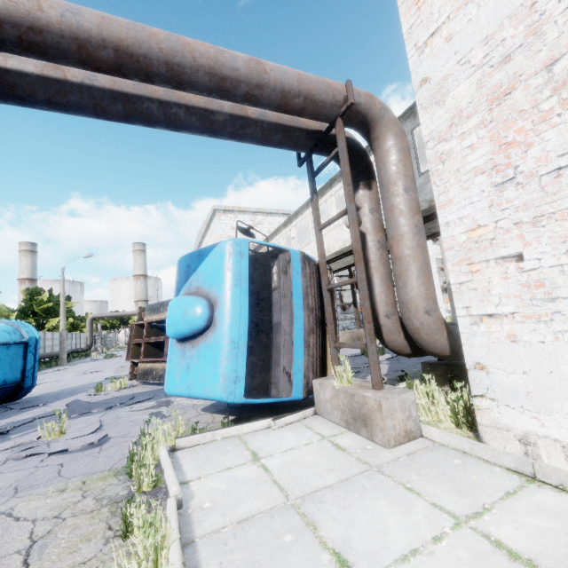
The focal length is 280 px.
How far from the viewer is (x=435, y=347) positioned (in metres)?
4.43

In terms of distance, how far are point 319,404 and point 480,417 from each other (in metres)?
2.39

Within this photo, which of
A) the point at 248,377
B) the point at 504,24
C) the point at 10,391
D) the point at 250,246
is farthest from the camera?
the point at 250,246

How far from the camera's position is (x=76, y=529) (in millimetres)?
2615

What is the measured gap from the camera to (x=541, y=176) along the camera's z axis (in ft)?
8.57

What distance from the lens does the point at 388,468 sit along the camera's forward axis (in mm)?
3062

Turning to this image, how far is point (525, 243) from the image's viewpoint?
2.75 meters

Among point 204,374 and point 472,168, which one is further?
point 204,374

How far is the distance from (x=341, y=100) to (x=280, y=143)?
1199mm

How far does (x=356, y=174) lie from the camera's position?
5508mm

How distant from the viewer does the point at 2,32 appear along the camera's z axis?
2.84m

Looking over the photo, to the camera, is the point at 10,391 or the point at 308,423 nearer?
the point at 308,423

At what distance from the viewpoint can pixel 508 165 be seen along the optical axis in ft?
9.34

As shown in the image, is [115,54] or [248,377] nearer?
[115,54]

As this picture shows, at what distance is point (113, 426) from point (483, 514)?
611cm

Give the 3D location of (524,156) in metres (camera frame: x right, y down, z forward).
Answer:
(2.31, -1.22, 2.73)

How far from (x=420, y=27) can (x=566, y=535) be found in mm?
5361

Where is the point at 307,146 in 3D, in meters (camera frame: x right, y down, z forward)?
(0.43, -2.53, 5.25)

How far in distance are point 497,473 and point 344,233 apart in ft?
32.7

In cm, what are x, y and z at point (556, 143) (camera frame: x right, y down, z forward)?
(241, -124, 251)

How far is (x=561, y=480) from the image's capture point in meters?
2.44

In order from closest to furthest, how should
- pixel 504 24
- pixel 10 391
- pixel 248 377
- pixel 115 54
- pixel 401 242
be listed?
pixel 504 24 < pixel 115 54 < pixel 401 242 < pixel 248 377 < pixel 10 391

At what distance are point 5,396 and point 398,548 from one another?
474 inches
